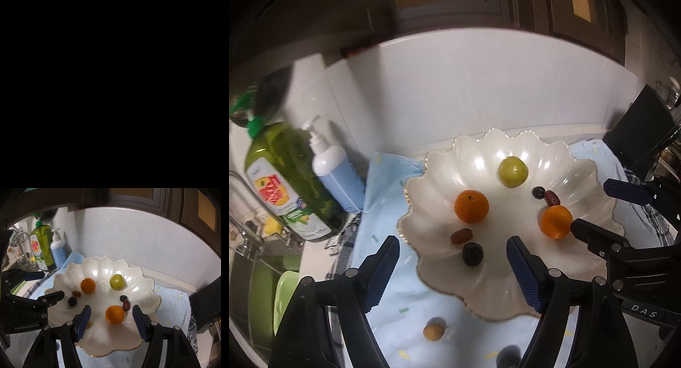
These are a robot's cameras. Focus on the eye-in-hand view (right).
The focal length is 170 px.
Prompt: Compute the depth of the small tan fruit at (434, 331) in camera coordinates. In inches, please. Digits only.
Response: 5.5

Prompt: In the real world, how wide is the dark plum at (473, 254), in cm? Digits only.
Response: 2.5

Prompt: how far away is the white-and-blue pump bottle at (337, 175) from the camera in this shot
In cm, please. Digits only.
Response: 21.7

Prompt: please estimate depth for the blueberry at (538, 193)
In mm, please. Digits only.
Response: 245

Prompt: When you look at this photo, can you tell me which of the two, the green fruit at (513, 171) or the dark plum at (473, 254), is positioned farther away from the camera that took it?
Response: green fruit

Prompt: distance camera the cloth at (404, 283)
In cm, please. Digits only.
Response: 19.5

